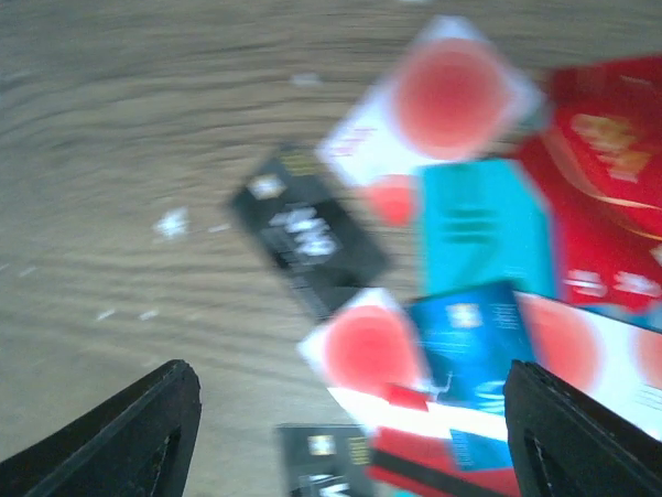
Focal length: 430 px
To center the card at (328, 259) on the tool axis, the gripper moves 1.1 centimeters left and 3.4 centimeters down.
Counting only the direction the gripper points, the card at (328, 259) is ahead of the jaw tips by 12.1 centimeters.
